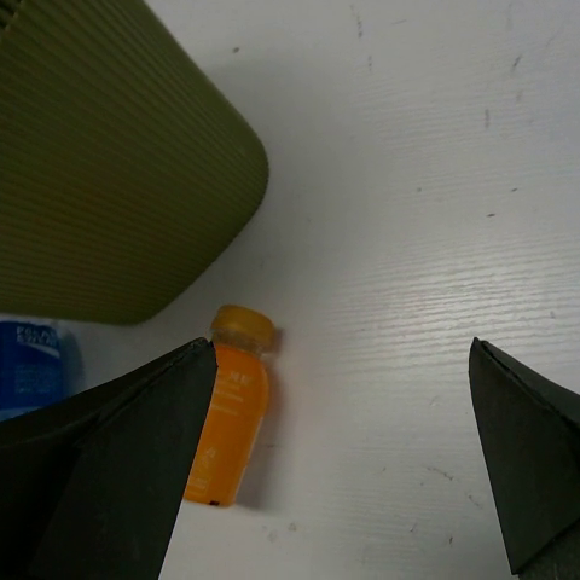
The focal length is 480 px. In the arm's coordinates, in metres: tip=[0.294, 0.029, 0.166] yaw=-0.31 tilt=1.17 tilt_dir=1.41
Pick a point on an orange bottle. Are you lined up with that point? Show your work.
Orange bottle: pixel (242, 332)
Where the gripper would land, going straight down: (433, 385)
Error right in the image ≈ -0.114 m
Error up in the image ≈ 0.032 m
Image right, in the arm's axes = (cos(yaw), sin(yaw)) = (cos(-0.31), sin(-0.31)) = (0.952, -0.305)
Image up, in the arm's axes = (-sin(yaw), cos(yaw)) = (0.305, 0.952)
Move = error right * image right + error up * image up = -0.114 * (0.952, -0.305) + 0.032 * (0.305, 0.952) = (-0.099, 0.065) m
Goal = tip + move = (0.294, 0.029) + (-0.099, 0.065) = (0.195, 0.094) m
Distance to move = sqrt((-0.099)^2 + 0.065^2) = 0.118 m
Lined up (within 0.02 m)? 0.118 >= 0.02, so no
